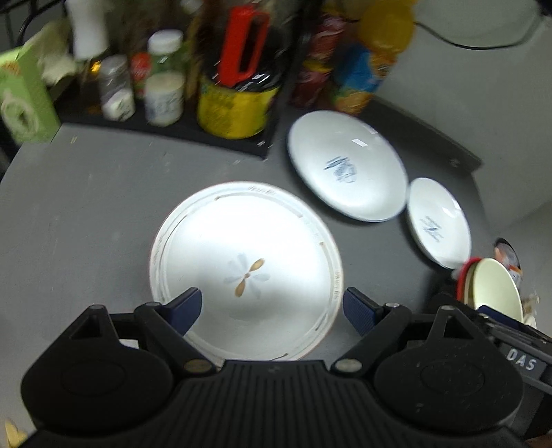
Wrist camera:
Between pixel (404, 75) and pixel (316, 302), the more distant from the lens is pixel (404, 75).
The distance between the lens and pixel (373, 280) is 31.0 cm.
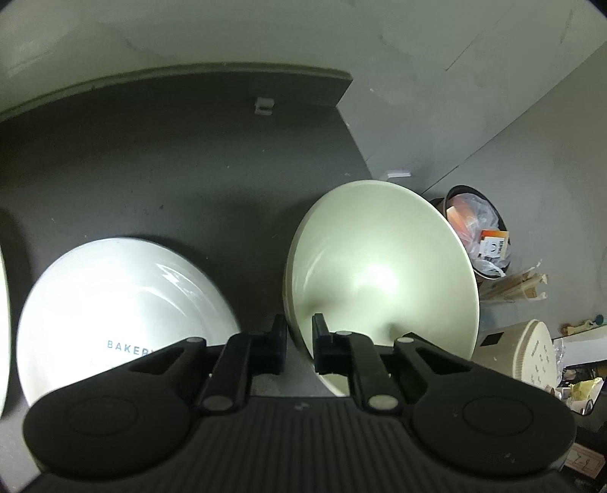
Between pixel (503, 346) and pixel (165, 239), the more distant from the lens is pixel (503, 346).
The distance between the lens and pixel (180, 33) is 17.4 cm.
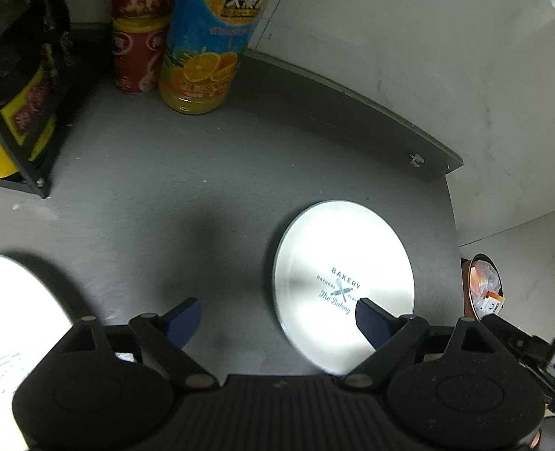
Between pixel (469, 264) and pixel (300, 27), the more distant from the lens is pixel (469, 264).
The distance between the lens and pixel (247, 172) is 26.8 cm.
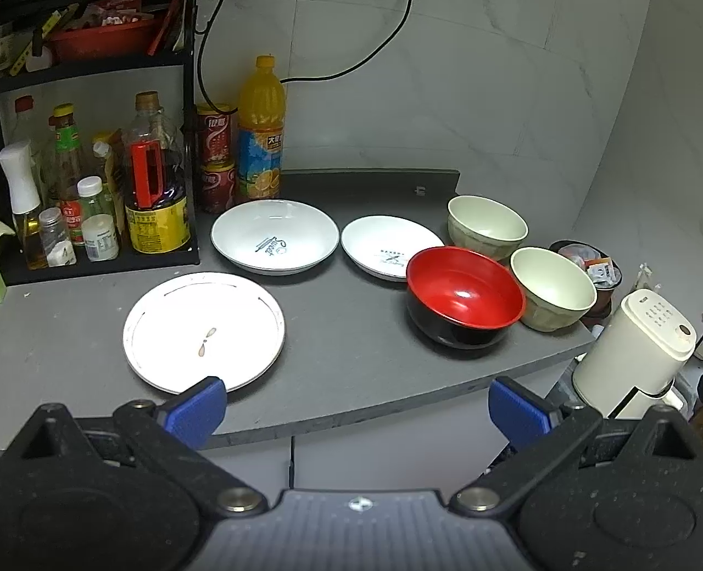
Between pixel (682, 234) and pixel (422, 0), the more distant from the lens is pixel (682, 234).
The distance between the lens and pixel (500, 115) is 81.9 cm.
